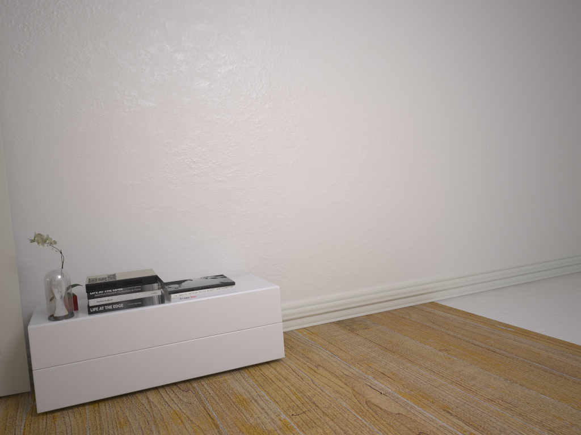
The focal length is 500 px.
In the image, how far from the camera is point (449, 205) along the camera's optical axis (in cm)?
385

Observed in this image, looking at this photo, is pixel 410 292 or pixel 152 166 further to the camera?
pixel 410 292

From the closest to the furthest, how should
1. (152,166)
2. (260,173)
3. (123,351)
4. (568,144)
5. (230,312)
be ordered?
1. (123,351)
2. (230,312)
3. (152,166)
4. (260,173)
5. (568,144)

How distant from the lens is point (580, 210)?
4482 mm

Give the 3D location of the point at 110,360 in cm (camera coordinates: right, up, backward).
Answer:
(-94, -67, -238)

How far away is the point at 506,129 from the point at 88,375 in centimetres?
346

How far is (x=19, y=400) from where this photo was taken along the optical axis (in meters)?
2.48

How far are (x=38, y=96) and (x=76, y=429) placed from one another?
66.6 inches

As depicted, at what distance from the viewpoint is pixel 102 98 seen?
2794 millimetres

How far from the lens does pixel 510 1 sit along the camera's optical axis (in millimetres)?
4033

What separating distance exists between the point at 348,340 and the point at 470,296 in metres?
1.36

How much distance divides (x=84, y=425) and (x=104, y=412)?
118 millimetres

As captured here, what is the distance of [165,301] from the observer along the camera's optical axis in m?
2.54

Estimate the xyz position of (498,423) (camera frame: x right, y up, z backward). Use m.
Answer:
(0.72, -0.79, -1.93)

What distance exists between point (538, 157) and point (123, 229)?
3.33 metres

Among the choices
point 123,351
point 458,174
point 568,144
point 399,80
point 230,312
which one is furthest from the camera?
point 568,144

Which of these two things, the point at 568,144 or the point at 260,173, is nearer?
the point at 260,173

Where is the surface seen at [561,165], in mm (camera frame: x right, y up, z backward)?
(2180, 455, -4359)

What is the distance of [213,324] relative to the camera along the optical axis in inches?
101

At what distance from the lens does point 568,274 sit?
4.45 m

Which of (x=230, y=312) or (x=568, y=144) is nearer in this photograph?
(x=230, y=312)

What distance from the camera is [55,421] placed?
2221mm

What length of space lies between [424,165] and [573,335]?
1517 millimetres
